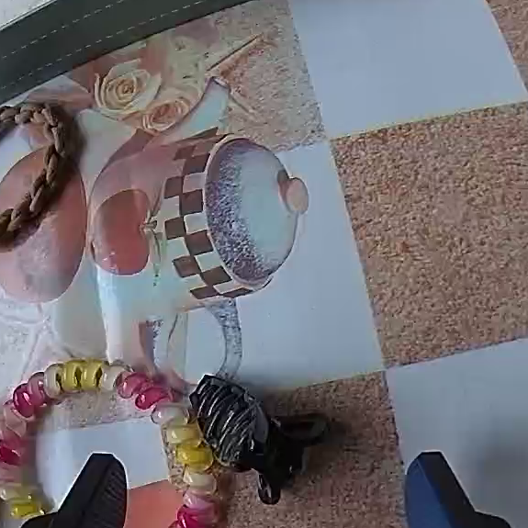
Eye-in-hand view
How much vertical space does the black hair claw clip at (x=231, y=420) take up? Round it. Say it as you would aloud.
one inch
